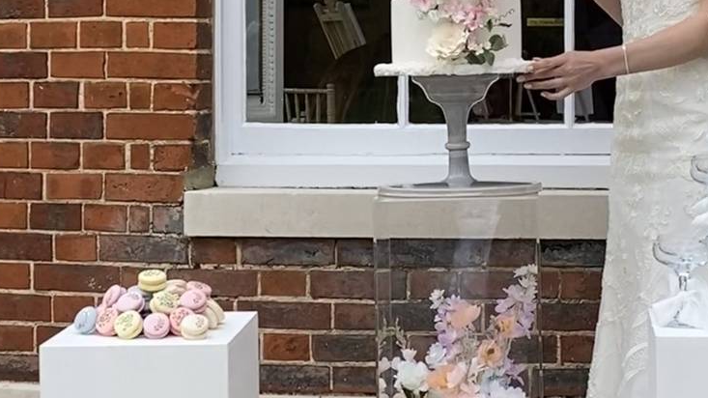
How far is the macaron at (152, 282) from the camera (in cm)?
433.7
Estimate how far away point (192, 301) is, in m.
4.29
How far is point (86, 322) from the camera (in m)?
4.28
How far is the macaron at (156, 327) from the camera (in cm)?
424.0
